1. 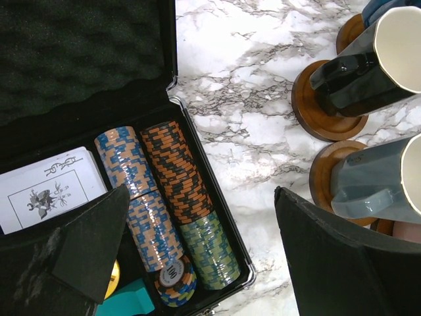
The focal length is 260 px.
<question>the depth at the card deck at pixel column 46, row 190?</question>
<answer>235 mm.</answer>
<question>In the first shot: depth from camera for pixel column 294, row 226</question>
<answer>116 mm.</answer>
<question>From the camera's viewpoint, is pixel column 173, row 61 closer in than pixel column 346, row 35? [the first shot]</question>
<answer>Yes.</answer>
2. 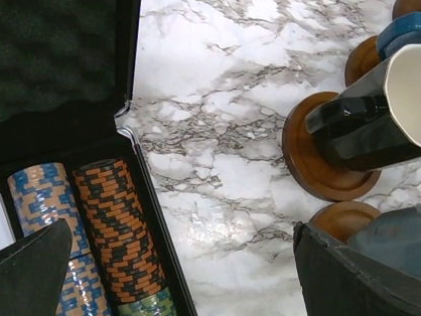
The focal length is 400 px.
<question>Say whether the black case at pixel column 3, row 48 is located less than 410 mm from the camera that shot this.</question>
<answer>Yes.</answer>
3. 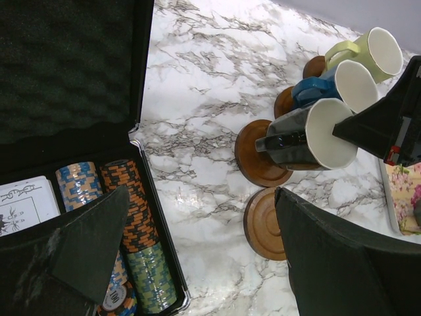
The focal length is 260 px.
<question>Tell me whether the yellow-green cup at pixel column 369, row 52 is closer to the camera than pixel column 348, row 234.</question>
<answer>No.</answer>
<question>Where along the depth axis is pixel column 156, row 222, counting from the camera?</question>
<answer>300 mm.</answer>
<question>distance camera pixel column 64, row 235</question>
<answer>84 mm.</answer>
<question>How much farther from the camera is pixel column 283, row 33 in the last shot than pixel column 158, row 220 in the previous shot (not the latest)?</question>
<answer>207 mm.</answer>
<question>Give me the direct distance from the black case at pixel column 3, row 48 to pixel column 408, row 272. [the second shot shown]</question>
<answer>283 mm.</answer>
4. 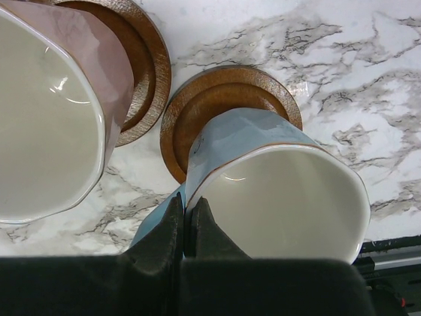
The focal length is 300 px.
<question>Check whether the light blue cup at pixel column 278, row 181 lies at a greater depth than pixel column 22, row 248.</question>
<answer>No.</answer>
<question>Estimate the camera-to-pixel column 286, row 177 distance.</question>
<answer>199 mm.</answer>
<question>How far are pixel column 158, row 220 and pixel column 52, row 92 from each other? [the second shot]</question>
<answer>116 mm.</answer>
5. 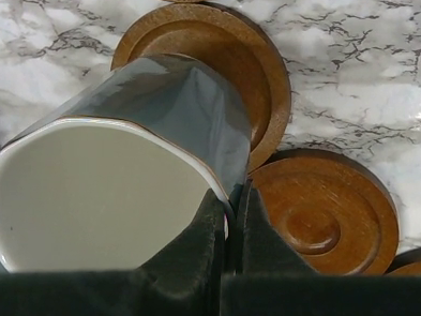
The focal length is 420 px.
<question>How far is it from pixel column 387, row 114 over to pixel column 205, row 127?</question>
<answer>128 mm.</answer>
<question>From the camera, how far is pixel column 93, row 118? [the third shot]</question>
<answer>273 mm.</answer>
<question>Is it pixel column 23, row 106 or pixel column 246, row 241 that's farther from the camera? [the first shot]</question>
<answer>Pixel column 246, row 241.</answer>
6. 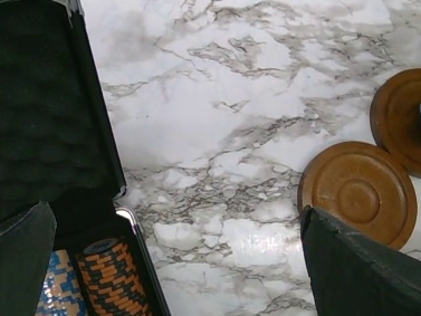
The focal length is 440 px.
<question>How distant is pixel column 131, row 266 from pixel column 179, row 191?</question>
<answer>84 mm.</answer>
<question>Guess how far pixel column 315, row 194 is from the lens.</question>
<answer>390 mm.</answer>
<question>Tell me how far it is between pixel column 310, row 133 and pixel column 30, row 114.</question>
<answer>265 mm.</answer>
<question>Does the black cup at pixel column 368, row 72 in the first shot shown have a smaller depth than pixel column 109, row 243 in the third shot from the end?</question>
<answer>Yes.</answer>
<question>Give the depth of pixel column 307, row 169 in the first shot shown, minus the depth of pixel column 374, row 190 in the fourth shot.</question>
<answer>48 mm.</answer>
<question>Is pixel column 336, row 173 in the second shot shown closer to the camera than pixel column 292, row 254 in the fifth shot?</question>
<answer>No.</answer>
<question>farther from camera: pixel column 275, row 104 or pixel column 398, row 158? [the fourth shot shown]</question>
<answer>Pixel column 398, row 158.</answer>
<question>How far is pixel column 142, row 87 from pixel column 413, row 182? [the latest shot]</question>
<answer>270 mm.</answer>
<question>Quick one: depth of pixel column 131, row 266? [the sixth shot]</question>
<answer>323 mm.</answer>
